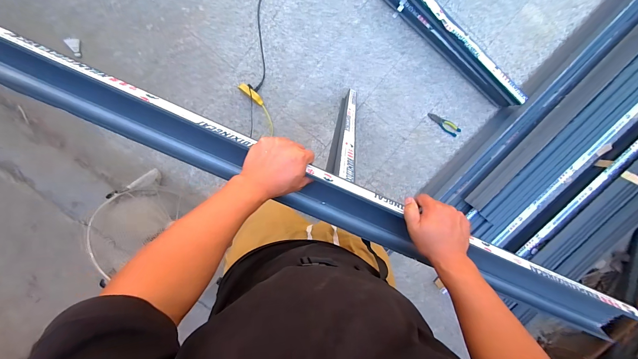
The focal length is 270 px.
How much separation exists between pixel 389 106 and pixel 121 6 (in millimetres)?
1362

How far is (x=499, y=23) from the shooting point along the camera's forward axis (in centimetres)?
137.5

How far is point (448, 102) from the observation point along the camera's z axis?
4.656 feet

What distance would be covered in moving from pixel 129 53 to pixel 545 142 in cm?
211.4

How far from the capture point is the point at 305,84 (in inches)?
53.83

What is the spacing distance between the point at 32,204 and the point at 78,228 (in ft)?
1.049

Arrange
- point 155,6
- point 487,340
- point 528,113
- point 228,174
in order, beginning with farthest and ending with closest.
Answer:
point 528,113 > point 155,6 > point 228,174 > point 487,340

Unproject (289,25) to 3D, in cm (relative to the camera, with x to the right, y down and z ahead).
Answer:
(-14.4, -74.8, 131.7)

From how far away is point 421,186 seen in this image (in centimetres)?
147.9

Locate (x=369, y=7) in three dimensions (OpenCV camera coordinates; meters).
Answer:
(0.245, -0.842, 1.326)

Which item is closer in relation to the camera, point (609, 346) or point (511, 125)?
point (511, 125)

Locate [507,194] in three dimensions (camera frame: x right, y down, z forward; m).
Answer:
(0.976, 0.078, 1.407)

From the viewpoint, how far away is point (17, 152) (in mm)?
1344

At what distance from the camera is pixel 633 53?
1.357 metres

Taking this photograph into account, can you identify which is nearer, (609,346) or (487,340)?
(487,340)

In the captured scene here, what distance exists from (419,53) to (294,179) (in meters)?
1.225

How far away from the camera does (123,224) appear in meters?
1.155

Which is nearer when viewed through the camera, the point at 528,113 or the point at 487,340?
the point at 487,340

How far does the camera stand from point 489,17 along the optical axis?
1.373 meters

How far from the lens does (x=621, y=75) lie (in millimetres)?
1351

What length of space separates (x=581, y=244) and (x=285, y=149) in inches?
78.28

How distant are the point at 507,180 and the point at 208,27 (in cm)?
168.7

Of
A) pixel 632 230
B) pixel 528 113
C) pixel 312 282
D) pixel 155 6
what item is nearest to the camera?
pixel 312 282
